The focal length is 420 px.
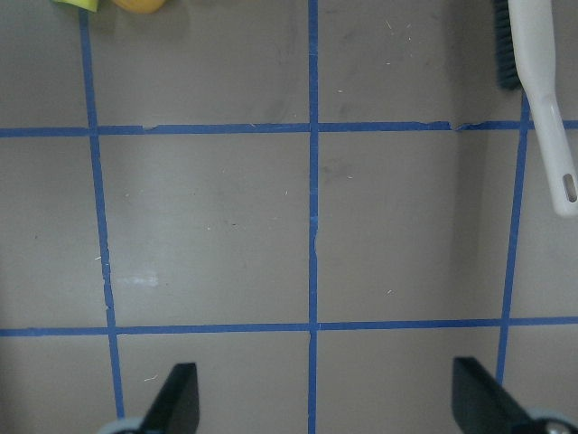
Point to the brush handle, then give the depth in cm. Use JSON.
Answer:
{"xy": [546, 108], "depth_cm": 40.2}

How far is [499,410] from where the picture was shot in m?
0.111

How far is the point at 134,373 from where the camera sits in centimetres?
51.9

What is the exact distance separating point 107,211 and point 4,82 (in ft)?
0.563

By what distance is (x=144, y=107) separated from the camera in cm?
45.5

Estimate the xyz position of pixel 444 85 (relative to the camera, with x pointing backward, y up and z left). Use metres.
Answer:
(-0.456, 0.145, -0.168)

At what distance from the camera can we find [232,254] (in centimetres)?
49.0

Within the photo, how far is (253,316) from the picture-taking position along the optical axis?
1.663 feet

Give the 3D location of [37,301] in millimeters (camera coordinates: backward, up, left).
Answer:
(-497, -99, 301)

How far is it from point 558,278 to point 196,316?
17.30 inches

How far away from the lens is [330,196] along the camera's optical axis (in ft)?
1.571

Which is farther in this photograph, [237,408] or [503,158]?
[237,408]

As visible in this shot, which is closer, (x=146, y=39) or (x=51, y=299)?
(x=146, y=39)

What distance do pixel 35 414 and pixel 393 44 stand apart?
61.9 centimetres

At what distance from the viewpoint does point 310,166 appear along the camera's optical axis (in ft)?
1.546

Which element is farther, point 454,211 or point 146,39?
point 454,211

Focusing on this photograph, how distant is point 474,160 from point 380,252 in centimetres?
14.8

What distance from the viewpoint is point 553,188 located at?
0.401 metres
